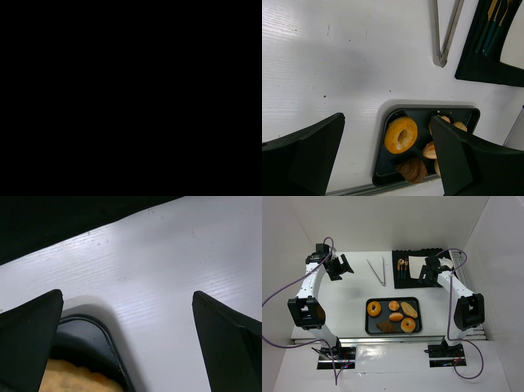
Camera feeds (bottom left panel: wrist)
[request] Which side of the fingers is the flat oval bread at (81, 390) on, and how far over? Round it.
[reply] 6 cm left.
